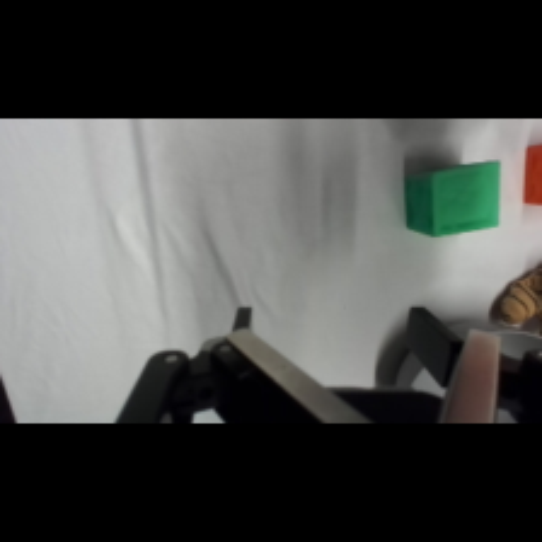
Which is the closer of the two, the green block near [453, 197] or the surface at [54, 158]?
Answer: the green block near [453, 197]
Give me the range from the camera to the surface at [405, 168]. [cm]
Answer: 28.8 cm
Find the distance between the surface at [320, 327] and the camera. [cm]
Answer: 33.1 cm
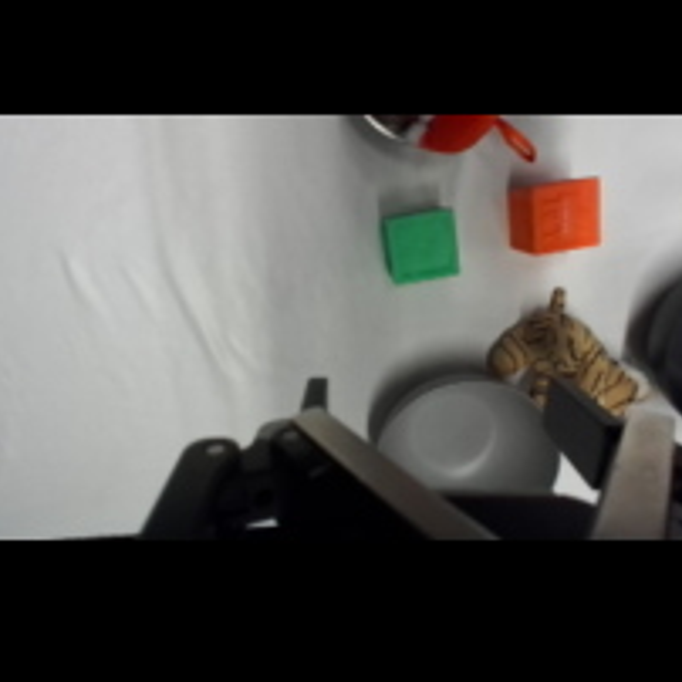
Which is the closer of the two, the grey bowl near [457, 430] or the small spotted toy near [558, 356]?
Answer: the small spotted toy
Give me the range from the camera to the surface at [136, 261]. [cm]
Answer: 38.9 cm
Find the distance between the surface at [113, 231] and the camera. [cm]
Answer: 38.1 cm
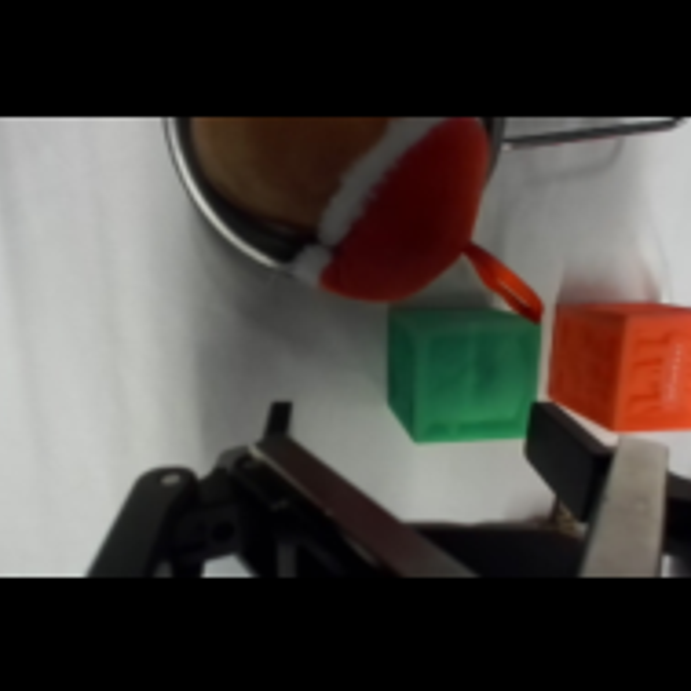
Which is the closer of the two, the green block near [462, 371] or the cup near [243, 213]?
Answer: the cup
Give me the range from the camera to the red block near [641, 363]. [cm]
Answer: 19.2 cm
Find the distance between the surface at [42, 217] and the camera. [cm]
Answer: 20.5 cm
